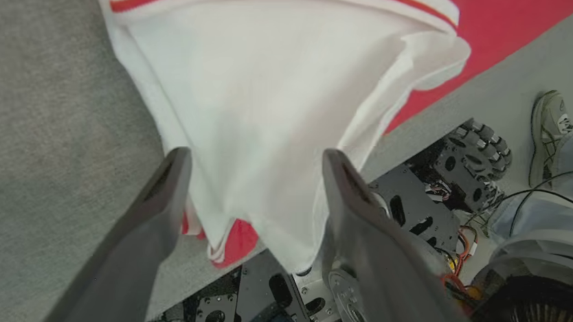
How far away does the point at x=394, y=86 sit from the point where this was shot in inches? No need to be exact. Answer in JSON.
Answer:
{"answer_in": 6}
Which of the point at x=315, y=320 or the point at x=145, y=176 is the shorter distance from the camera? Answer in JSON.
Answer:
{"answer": "point at x=145, y=176"}
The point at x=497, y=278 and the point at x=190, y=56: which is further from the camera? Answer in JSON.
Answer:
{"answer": "point at x=497, y=278"}
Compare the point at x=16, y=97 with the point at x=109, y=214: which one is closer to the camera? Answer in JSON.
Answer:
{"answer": "point at x=16, y=97"}
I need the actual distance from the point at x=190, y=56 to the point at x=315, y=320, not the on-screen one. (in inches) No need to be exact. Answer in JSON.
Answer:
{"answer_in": 21}
